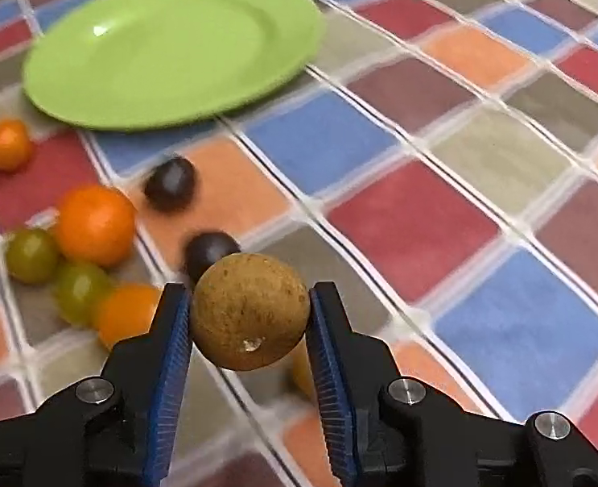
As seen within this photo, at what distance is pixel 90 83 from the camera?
1.018 ft

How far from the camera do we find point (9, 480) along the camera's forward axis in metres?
0.07

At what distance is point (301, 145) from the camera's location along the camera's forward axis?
0.27m

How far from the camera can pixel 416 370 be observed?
0.19 metres

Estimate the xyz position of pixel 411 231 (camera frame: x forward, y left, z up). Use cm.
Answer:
(23.4, -5.4, 0.5)

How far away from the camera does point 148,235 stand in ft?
0.77

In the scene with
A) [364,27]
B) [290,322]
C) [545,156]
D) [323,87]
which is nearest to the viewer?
[290,322]

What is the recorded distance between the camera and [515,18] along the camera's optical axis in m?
0.36

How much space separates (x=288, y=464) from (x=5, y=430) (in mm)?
118

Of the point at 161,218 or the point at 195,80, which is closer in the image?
the point at 161,218

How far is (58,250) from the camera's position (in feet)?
0.69

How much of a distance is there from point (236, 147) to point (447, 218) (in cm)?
12.2

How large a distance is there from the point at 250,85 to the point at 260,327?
0.654 feet

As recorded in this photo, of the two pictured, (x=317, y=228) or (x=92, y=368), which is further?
(x=317, y=228)

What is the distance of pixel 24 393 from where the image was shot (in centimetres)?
18.2

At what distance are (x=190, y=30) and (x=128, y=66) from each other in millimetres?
61

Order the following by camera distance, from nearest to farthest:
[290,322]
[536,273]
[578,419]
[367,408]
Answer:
[367,408]
[290,322]
[578,419]
[536,273]

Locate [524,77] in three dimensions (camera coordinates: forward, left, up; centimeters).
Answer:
(31.0, -16.1, 10.9)

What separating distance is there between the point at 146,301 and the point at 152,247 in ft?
0.17

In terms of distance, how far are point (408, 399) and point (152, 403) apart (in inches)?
1.72

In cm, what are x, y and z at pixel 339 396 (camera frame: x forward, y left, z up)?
(8.6, -0.8, -2.8)

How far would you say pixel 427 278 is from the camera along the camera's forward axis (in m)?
0.22

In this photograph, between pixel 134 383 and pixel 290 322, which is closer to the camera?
pixel 134 383
